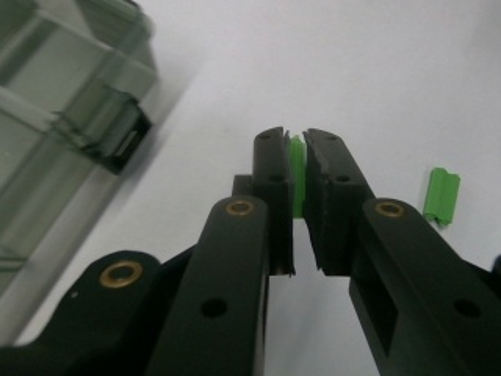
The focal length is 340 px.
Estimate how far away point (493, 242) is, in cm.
16.2
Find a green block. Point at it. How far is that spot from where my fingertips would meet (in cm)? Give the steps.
Where the fingertips would meet: at (290, 173), depth: about 10.8 cm
Green block: at (445, 182), depth: about 15.9 cm
Forward = object depth - fingertip depth = 15.9 - 10.8 = 5.1 cm
Right of the fingertips: about 7.5 cm
Down from the fingertips: about 0.2 cm
Total distance = sqrt(forward^2 + right^2 + down^2) = sqrt(5.1^2 + 7.5^2 + 0.2^2) = 9.1 cm
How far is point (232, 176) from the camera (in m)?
0.151
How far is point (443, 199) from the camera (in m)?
0.157
